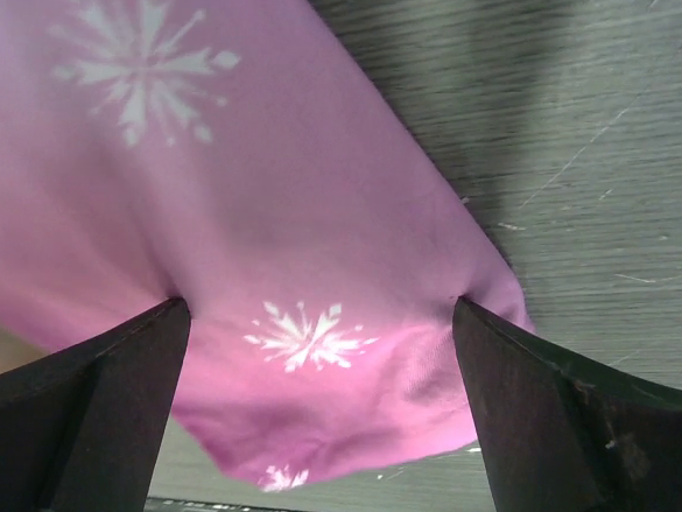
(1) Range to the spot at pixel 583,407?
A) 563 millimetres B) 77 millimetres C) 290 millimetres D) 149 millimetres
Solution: B)
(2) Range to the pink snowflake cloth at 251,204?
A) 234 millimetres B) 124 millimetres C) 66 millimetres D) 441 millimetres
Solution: B)
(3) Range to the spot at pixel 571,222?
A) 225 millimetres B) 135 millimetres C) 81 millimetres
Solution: B)
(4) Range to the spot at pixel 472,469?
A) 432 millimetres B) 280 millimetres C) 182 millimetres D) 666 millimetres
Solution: B)
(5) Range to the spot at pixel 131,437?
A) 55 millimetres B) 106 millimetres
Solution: B)
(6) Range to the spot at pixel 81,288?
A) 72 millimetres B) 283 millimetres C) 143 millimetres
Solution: C)
